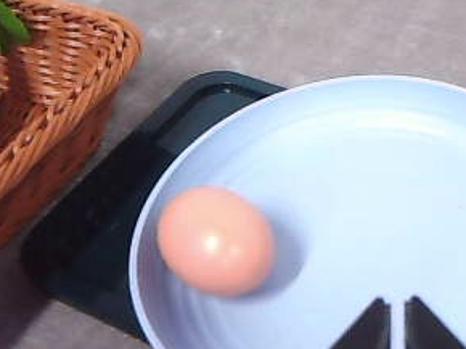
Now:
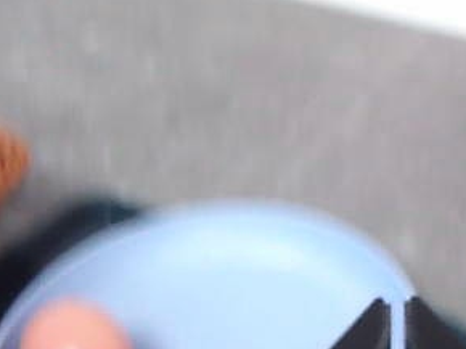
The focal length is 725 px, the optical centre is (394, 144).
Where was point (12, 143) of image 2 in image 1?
[119, 23]
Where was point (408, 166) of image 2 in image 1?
out of view
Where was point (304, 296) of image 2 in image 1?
[439, 165]
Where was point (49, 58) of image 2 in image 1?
out of view
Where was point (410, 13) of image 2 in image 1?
out of view
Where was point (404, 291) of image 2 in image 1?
out of view
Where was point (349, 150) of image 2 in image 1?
out of view
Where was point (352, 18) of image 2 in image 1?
out of view
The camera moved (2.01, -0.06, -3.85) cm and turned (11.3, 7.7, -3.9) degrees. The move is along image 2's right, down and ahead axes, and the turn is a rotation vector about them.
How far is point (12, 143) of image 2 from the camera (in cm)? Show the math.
Match in image 1: (119, 23)
Lens distortion: small
With the camera's turn undone = (119, 23) rotated by (-11.3, -7.7, 3.9) degrees = (11, 142)
Disparity in x = 11 - 12 = -1 px, too small to triangulate
Depth by eye ≈ 40.5 cm
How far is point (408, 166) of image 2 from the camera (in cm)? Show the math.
Match in image 1: out of view, so can't triangulate
Depth by eye ≈ 54.1 cm
